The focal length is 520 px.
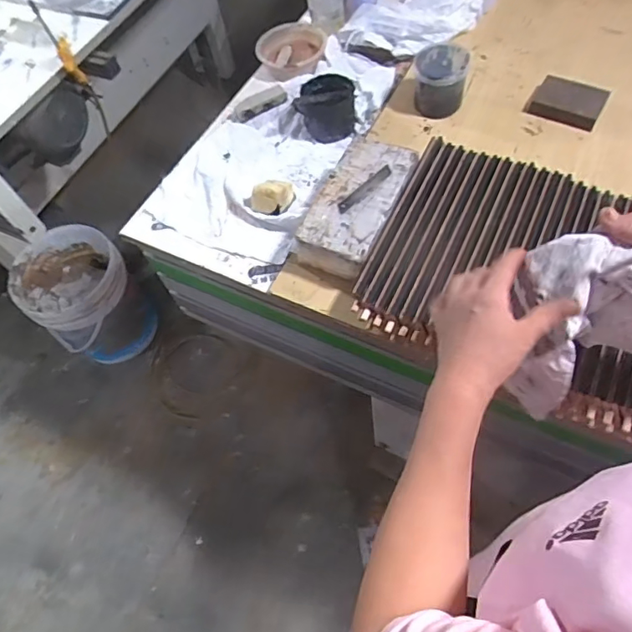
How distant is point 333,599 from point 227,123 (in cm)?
113.6

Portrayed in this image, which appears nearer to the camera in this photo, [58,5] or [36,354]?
[58,5]

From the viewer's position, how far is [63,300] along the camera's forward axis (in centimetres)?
161.5

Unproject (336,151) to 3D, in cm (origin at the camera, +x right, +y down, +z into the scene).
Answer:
(3.4, -27.2, 86.5)

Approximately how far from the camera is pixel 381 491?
140.5 cm

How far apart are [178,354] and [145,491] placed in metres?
0.444

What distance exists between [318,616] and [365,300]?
3.303 ft

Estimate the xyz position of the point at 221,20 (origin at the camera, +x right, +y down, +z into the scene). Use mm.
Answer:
(-365, -1137, 2010)

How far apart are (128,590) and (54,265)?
3.176 ft

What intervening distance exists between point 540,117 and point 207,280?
579 millimetres

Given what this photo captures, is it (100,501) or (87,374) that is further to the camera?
(87,374)

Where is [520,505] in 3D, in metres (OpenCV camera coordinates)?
(0.521, 0.483, 1.332)

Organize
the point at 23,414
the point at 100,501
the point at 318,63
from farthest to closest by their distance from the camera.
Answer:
the point at 23,414, the point at 100,501, the point at 318,63

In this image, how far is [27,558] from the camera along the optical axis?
4.731ft

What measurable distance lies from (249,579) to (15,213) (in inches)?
40.87

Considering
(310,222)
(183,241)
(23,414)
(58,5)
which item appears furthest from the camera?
(23,414)

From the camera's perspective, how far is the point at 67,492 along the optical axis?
1520 millimetres

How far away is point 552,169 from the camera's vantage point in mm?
709

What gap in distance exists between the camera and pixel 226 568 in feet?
4.478

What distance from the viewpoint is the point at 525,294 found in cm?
49.0

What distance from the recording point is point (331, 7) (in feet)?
3.282

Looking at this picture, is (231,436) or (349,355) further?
(231,436)

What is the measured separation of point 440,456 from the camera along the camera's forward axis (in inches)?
16.12
